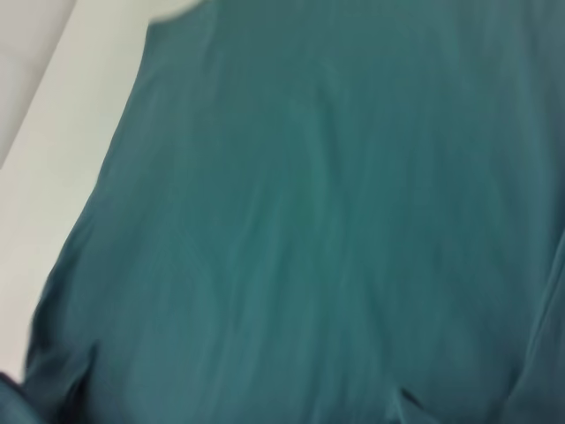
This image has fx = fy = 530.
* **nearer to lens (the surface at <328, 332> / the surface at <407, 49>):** the surface at <328, 332>
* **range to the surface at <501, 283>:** 277 mm
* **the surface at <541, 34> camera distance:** 330 mm
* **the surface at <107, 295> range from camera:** 494 mm
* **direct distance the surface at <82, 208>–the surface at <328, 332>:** 392 mm
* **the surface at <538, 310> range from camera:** 262 mm
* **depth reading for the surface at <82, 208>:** 612 mm
